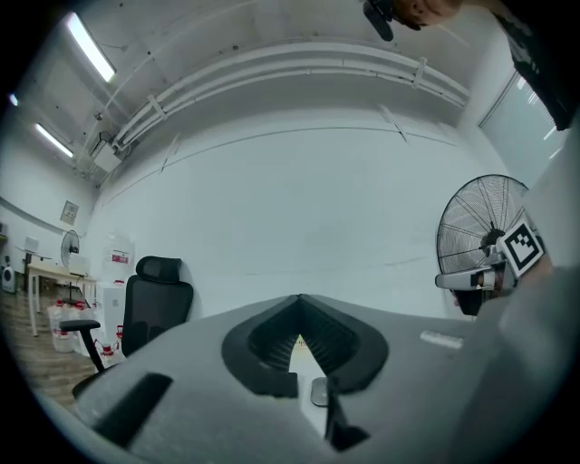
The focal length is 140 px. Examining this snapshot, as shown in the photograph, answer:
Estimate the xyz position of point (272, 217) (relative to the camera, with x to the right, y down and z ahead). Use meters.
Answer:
(-0.117, -0.070, 0.758)

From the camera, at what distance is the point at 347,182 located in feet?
2.55

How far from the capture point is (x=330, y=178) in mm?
800

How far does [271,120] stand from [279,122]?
0.391ft

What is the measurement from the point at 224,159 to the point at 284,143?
495mm

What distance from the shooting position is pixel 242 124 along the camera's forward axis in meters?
1.13

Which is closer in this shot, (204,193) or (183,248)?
(183,248)

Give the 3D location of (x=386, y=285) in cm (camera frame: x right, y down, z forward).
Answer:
(46.8, 27.9, 58.2)

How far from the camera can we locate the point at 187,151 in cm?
110.4

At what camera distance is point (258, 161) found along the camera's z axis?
90.7 centimetres

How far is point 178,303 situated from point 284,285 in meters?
0.60

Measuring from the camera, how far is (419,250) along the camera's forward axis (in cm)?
60.8

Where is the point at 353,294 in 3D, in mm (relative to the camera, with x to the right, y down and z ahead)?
(291, 311, 591)

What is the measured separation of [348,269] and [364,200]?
40.5 centimetres

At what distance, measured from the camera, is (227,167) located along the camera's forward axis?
0.93 meters

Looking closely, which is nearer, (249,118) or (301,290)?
(301,290)

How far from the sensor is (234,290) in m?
0.66

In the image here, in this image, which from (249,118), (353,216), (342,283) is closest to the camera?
(342,283)

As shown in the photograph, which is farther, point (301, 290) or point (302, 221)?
point (302, 221)

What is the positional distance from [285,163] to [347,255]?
2.298ft

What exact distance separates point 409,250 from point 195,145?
202.2cm

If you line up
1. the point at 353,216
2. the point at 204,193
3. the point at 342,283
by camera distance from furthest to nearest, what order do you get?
1. the point at 204,193
2. the point at 353,216
3. the point at 342,283

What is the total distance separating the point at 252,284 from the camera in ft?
2.16
